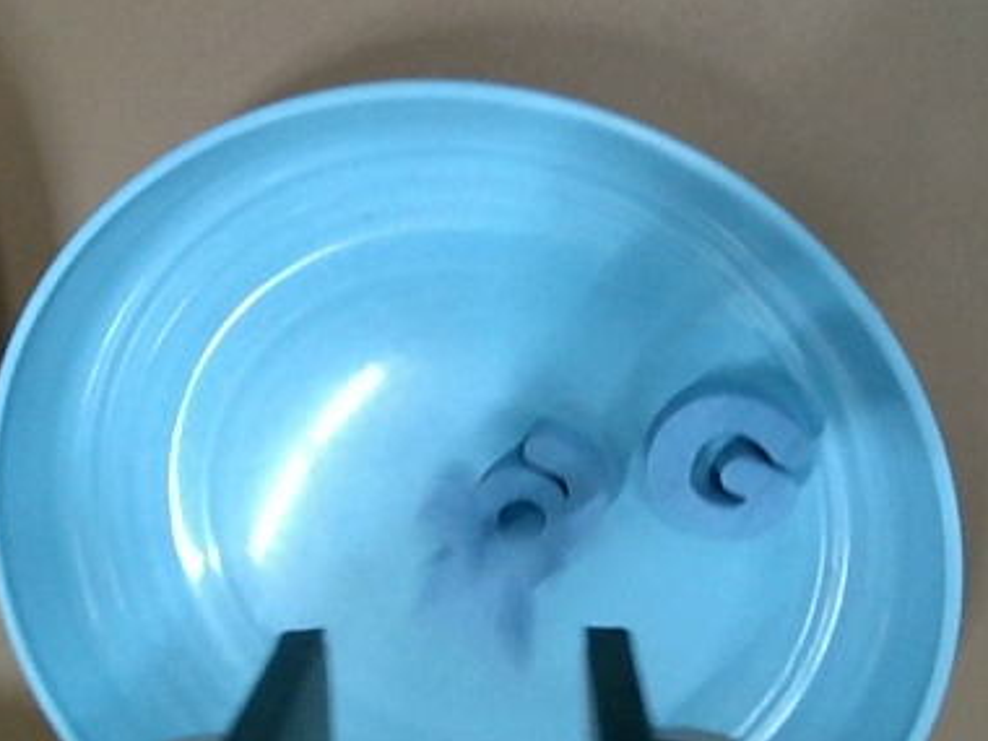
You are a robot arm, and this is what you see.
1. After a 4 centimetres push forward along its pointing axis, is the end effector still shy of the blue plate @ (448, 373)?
Yes.
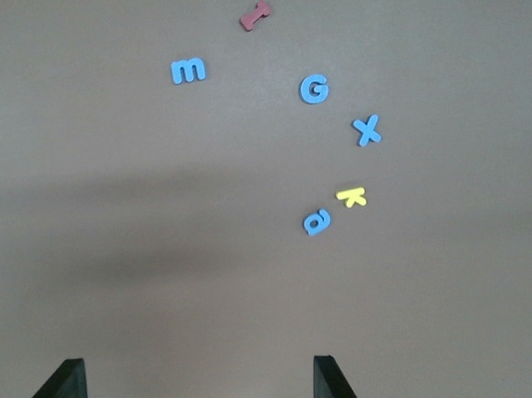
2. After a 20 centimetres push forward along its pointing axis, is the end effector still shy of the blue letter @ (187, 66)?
Yes.
